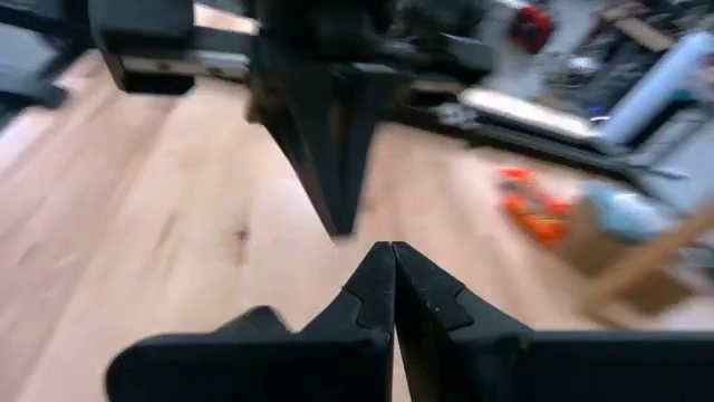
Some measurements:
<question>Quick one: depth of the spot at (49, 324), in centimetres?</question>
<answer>The estimated depth of the spot at (49, 324) from the camera is 18.9 centimetres.</answer>
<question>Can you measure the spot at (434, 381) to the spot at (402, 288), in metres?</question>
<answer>A straight line from the spot at (434, 381) to the spot at (402, 288) would be 0.023 metres long.</answer>
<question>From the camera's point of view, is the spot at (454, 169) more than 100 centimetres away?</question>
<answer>no</answer>
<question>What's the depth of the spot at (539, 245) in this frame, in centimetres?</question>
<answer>The camera sees the spot at (539, 245) at a depth of 38.1 centimetres.</answer>
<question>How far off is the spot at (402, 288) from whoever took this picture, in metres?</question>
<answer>Relative to the camera, the spot at (402, 288) sits at a depth of 0.083 metres.</answer>
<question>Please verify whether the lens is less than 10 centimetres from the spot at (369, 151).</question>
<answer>no</answer>
